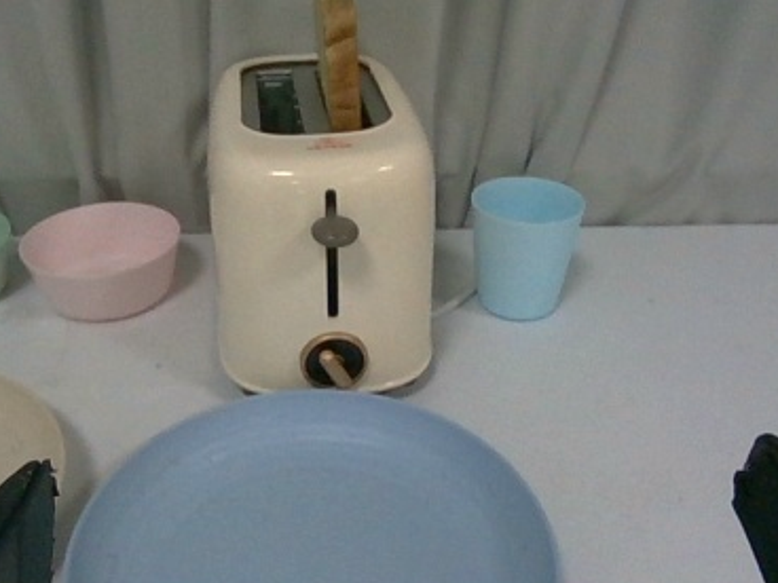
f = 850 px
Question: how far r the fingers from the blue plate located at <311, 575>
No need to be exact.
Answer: The gap is 33 centimetres.

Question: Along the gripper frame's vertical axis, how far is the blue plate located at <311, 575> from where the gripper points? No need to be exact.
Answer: Shift 26 centimetres down.

